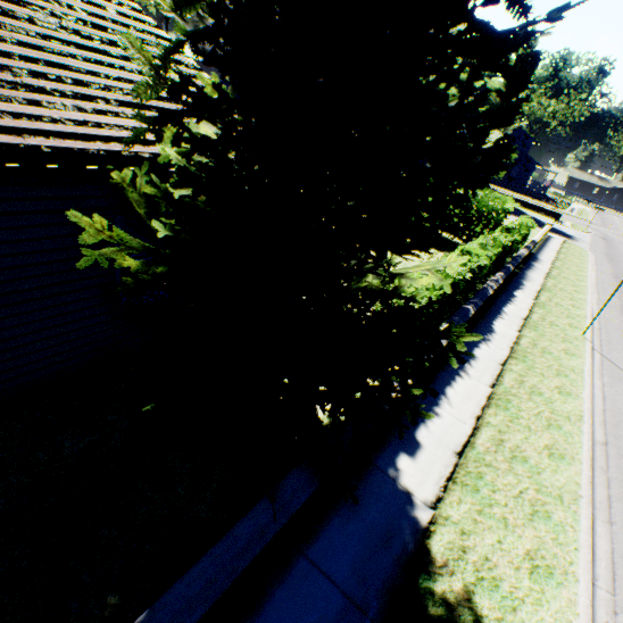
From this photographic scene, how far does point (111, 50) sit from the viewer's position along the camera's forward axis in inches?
196

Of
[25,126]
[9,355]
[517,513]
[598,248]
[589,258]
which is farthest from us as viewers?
[598,248]

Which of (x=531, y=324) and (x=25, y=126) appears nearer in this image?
(x=25, y=126)

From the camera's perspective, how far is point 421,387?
767cm

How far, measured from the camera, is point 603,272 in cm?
2287

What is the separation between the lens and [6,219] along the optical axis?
4196mm

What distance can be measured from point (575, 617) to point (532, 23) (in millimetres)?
6550

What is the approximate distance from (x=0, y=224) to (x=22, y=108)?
1.27 m

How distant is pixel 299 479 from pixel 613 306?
19.4 metres

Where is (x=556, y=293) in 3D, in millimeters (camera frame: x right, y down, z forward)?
(10984, -789, 15842)

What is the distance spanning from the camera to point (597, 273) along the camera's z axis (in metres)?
22.2

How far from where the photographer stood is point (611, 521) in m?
6.01

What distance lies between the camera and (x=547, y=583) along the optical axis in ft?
15.5

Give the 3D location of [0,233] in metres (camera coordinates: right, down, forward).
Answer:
(-3.49, -0.88, 4.22)

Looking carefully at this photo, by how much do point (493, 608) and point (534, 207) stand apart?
46.7m

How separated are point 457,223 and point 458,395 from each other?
572 centimetres

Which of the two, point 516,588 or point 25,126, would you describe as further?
point 516,588

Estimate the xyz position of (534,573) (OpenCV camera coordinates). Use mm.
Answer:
(3009, 3513, 4815)

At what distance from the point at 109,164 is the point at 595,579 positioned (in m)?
8.61

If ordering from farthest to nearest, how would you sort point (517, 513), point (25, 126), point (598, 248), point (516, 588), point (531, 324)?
1. point (598, 248)
2. point (531, 324)
3. point (517, 513)
4. point (516, 588)
5. point (25, 126)

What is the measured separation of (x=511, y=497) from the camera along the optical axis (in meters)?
5.79

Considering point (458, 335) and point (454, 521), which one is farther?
point (454, 521)

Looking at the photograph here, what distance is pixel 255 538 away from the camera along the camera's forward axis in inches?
146
